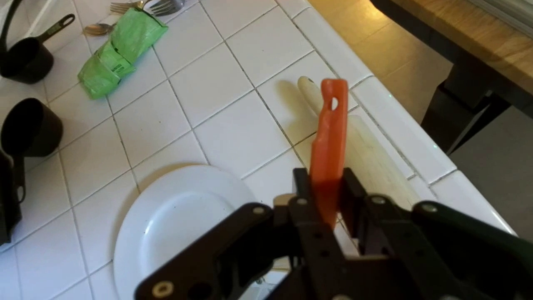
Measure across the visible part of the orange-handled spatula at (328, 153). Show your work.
Actual size ≈ 1.7 cm
Endpoints: (311, 152), (345, 154)
Size in pixels = √((345 - 311)² + (154 - 152)²) = 34 px
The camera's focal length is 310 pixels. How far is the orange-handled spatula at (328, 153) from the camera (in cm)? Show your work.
Depth = focal length · actual size / size in pixels = 310 · 1.7 / 34 = 15.5 cm
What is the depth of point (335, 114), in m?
0.157
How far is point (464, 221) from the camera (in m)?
0.111
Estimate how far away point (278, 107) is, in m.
0.430
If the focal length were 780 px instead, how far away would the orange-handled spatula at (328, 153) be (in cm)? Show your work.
Depth = focal length · actual size / size in pixels = 780 · 1.7 / 34 = 39.0 cm
